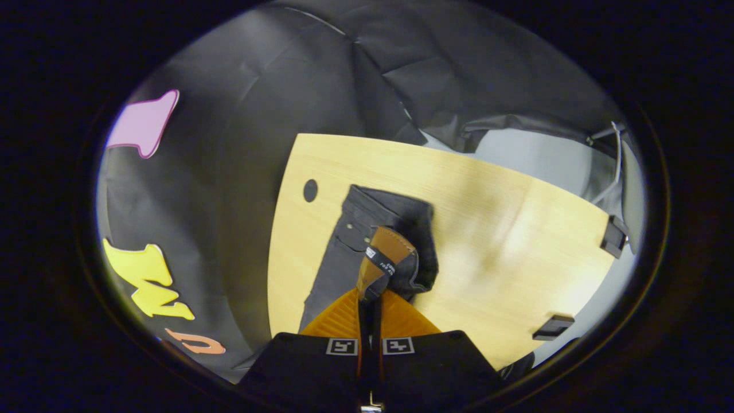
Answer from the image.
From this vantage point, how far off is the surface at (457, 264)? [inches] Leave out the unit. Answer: 9.0
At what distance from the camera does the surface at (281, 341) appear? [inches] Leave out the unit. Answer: 2.1
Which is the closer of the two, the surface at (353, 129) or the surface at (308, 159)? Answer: surface at (308, 159)
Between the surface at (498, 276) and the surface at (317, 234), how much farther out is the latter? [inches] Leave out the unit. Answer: 5.3
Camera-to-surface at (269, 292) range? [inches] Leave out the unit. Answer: 18.5
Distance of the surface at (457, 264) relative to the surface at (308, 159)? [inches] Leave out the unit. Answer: 13.3
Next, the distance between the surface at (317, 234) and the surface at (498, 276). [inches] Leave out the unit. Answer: 12.7
